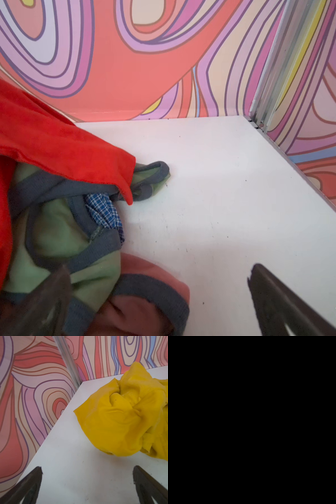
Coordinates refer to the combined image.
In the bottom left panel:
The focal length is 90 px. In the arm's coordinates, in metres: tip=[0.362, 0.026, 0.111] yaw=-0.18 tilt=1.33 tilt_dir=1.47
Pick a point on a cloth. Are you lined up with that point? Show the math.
Cloth: at (133, 420)
Going straight down, the gripper lands at: (105, 497)
Gap right in the picture ≈ 0.071 m
Gap up in the picture ≈ 0.068 m
Picture right, in the arm's axes = (cos(yaw), sin(yaw)) = (cos(-0.18), sin(-0.18)) = (0.984, -0.179)
Picture up, in the arm's axes = (-sin(yaw), cos(yaw)) = (0.179, 0.984)
Move = gap right * picture right + gap up * picture up = 0.071 * (0.984, -0.179) + 0.068 * (0.179, 0.984) = (0.082, 0.054) m
Goal = tip + move = (0.362, 0.026) + (0.082, 0.054) = (0.444, 0.080) m
Length of the move = sqrt(0.082^2 + 0.054^2) = 0.098 m
Lined up (within 0.02 m)? 0.098 >= 0.02, so no
